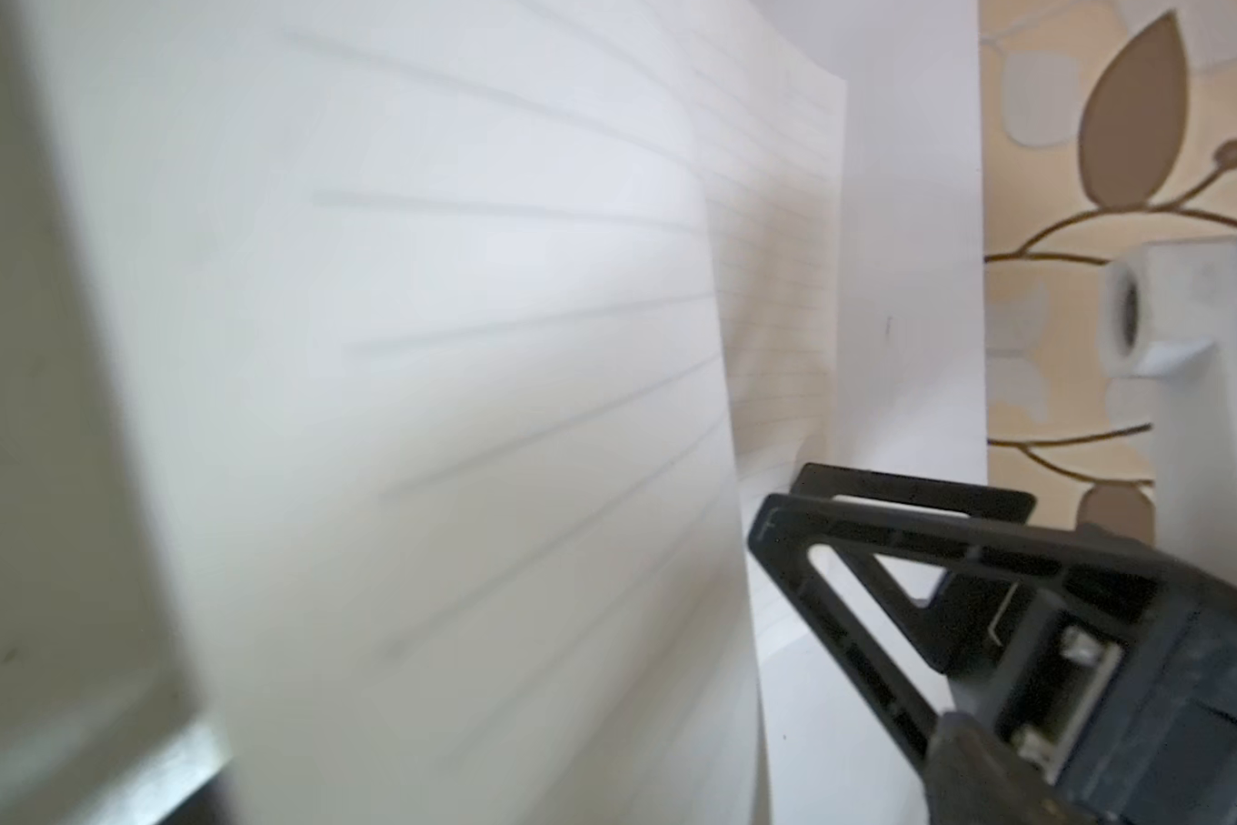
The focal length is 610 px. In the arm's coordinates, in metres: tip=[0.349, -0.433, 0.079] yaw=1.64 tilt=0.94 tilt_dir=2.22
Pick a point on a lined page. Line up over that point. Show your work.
Lined page: at (769, 105)
Going straight down, the gripper lands at: (439, 646)
Error right in the picture ~ 0.117 m
Error up in the picture ~ 0.143 m
Picture right, in the arm's axes = (cos(yaw), sin(yaw)) = (cos(1.64), sin(1.64)) = (-0.069, 0.998)
Picture up, in the arm's axes = (-sin(yaw), cos(yaw)) = (-0.998, -0.069)
Move = error right * picture right + error up * picture up = 0.117 * (-0.069, 0.998) + 0.143 * (-0.998, -0.069) = (-0.151, 0.107) m
Goal = tip + move = (0.349, -0.433) + (-0.151, 0.107) = (0.198, -0.326) m
Length of the move = sqrt((-0.151)**2 + 0.107**2) = 0.185 m
Lined up to begin with (within 0.02 m)? 0.185 >= 0.02, so no
